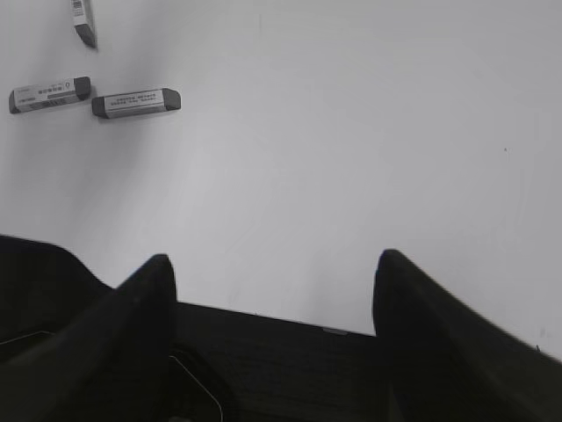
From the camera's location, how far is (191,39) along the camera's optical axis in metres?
0.36

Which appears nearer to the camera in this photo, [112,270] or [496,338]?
[496,338]

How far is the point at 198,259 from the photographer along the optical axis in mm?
308

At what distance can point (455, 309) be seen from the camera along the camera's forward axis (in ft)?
0.29

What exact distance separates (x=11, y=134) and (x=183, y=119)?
128mm

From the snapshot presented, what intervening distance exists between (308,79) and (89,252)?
21.4cm

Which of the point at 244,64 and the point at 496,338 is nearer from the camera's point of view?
the point at 496,338

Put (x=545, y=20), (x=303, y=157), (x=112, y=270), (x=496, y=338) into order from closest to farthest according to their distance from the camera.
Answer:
(x=496, y=338) → (x=112, y=270) → (x=303, y=157) → (x=545, y=20)

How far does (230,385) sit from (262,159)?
0.72 m

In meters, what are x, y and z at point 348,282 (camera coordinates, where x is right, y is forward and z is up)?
(0.047, 0.308, -0.063)

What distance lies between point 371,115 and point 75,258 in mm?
250

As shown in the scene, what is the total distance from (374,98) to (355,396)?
2.480 ft

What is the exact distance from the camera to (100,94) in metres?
0.34

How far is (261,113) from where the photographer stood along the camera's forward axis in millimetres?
344

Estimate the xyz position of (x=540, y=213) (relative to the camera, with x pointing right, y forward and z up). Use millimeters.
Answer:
(195, 330, -14)

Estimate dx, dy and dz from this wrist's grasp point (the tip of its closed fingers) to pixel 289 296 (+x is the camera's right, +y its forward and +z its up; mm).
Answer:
(6, 182, -46)

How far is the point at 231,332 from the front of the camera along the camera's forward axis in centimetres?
94.0

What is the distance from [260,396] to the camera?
900mm

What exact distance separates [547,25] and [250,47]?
10.26 inches

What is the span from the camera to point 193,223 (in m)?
0.32

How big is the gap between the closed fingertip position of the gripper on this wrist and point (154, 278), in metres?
0.04

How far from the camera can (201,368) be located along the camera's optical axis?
0.88m

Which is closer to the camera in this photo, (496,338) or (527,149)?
(496,338)

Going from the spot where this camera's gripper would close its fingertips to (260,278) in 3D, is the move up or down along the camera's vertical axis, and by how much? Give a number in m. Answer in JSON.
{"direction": "down", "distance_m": 0.034}

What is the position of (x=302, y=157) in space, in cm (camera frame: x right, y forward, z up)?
(1.5, 33.4, 2.9)

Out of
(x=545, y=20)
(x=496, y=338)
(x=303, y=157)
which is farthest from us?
(x=545, y=20)

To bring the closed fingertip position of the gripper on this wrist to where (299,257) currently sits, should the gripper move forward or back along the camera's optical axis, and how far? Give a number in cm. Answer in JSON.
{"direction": "forward", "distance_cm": 19.1}
